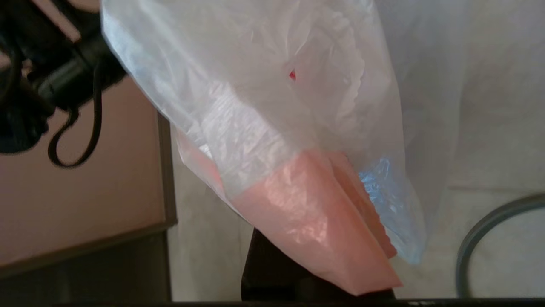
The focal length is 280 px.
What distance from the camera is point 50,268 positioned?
65.9 centimetres

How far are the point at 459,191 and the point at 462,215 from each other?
3.5 centimetres

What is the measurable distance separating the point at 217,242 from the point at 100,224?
1.063 ft

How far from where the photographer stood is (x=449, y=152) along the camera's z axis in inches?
14.61

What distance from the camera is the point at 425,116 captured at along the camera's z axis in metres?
0.371

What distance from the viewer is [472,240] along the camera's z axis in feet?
1.189

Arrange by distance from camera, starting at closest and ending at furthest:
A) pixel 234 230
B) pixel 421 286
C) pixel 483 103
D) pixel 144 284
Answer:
1. pixel 483 103
2. pixel 421 286
3. pixel 234 230
4. pixel 144 284

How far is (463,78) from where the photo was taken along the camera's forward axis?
13.93 inches

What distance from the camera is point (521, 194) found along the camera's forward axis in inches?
12.97

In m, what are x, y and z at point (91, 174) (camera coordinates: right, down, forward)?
(-0.482, 0.055, 0.718)

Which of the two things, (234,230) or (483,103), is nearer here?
(483,103)

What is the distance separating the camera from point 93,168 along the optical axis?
721 millimetres

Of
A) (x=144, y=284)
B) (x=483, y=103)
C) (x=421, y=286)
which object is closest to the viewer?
(x=483, y=103)

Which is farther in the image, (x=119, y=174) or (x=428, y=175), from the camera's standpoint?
(x=119, y=174)

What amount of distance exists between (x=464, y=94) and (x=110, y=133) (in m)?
0.800

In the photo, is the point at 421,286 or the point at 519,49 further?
the point at 421,286

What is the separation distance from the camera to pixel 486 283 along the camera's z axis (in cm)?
36.2

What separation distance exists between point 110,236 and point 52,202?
17.1 centimetres

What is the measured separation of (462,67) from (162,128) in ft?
2.507

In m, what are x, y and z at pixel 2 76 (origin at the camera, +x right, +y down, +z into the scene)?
(-0.264, -0.075, 0.264)

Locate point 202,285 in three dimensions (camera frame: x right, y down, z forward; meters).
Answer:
(-0.207, 0.385, 0.791)

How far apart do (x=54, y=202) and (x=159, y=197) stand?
0.262 meters

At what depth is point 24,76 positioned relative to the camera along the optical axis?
0.277 m
